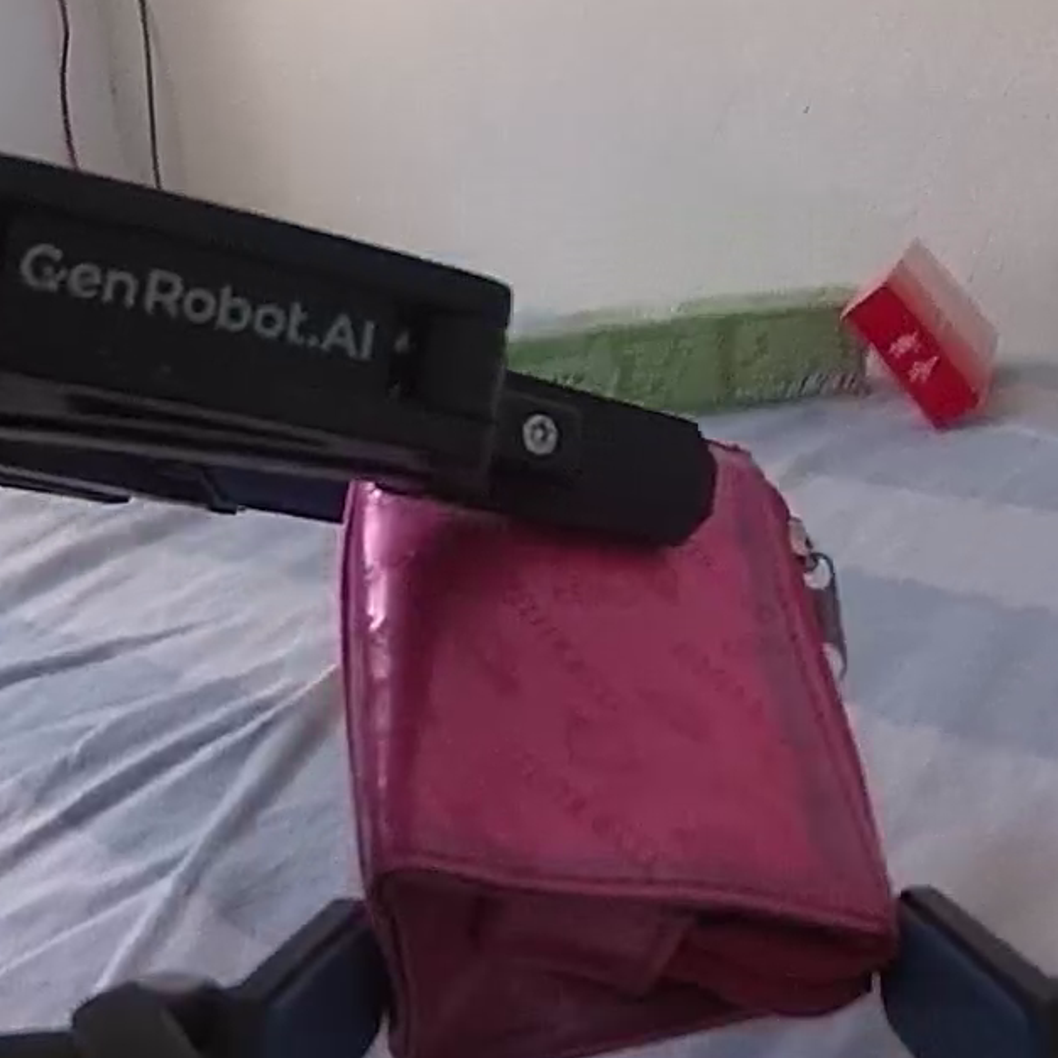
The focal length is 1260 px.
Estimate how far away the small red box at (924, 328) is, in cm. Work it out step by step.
Actual span ≈ 5.4 cm
Opposite edges: (882, 278), (983, 399)
Span in pixels = √((983 - 882)² + (399 - 278)²) = 158 px
Depth = focal length × actual span / span in pixels = 1260 × 5.4 / 158 = 43.1 cm
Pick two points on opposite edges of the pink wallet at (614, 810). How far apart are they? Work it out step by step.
Actual span ≈ 5.5 cm
Opposite edges: (567, 535), (653, 1038)
Span in pixels = √((653 - 567)² + (1038 - 535)²) = 510 px
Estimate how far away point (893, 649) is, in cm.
29.6
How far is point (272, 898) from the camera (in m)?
0.238
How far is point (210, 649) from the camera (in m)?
0.335
